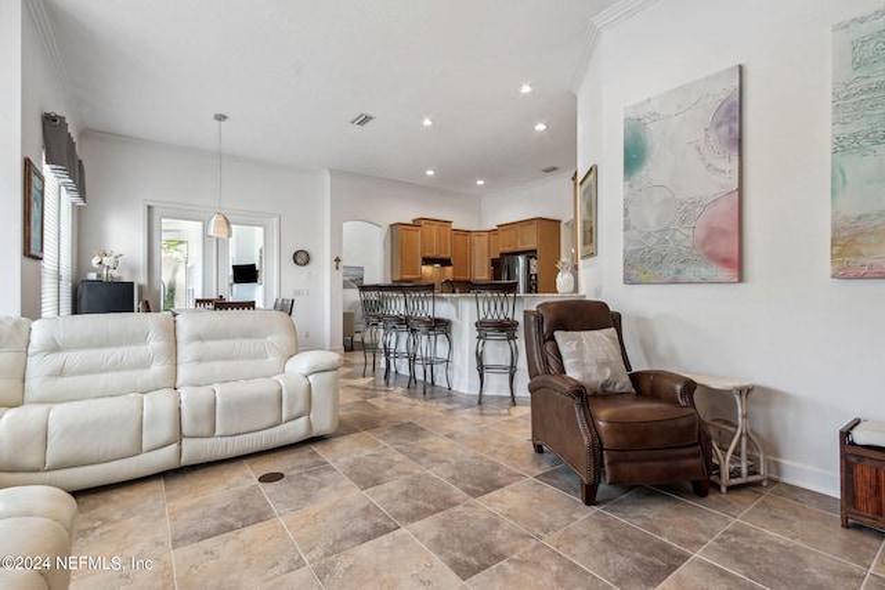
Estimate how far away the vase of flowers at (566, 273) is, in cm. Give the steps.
Endpoints: (565, 258), (565, 294)
Actual size ≈ 38.2 cm
Apparent size = 294 - 258 = 36 px
Focal length ≈ 410 px
Distance = focal length × actual size / apparent size = 410 × 38.2 / 36 = 435.1 cm
